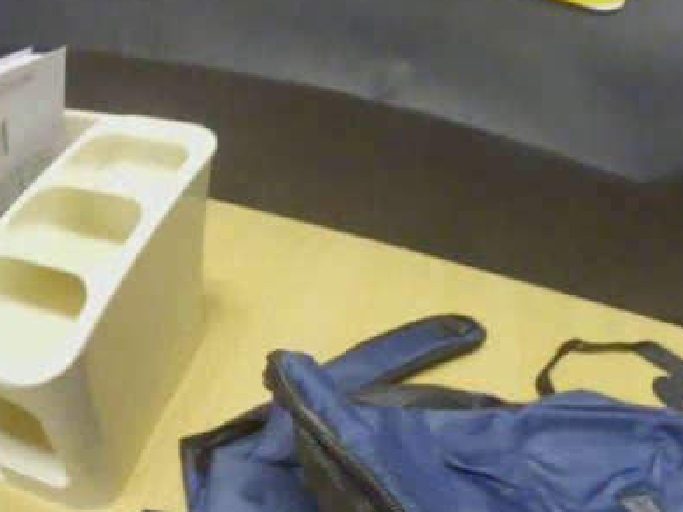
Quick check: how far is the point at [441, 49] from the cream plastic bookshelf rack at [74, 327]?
49.3 cm

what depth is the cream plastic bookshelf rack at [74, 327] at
26.7 cm

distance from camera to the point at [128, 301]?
31.6 cm

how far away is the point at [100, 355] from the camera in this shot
28.8 cm

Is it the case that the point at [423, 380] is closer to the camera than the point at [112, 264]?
no

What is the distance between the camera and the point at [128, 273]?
30.7 cm

